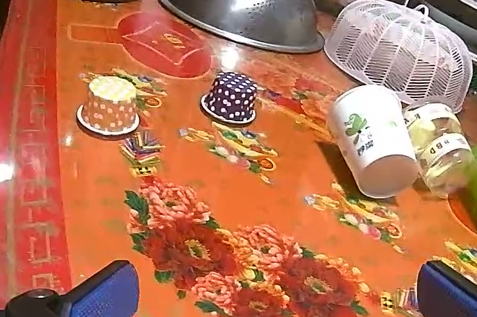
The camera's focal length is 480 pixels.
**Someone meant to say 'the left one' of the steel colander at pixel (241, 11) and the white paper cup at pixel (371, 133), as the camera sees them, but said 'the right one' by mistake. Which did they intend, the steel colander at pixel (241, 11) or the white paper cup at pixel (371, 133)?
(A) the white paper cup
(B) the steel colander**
(B) the steel colander

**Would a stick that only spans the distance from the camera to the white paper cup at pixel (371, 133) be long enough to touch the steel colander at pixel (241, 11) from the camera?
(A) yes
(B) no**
(B) no

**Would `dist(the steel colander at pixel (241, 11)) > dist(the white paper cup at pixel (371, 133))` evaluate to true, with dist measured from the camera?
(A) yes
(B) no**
(A) yes

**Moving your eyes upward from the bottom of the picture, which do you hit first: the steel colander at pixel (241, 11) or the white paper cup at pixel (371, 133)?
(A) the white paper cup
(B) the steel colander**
(A) the white paper cup

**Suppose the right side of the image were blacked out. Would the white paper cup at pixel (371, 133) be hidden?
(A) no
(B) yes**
(B) yes

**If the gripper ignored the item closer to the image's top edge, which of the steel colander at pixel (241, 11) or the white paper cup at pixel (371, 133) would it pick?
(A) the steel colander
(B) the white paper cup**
(B) the white paper cup

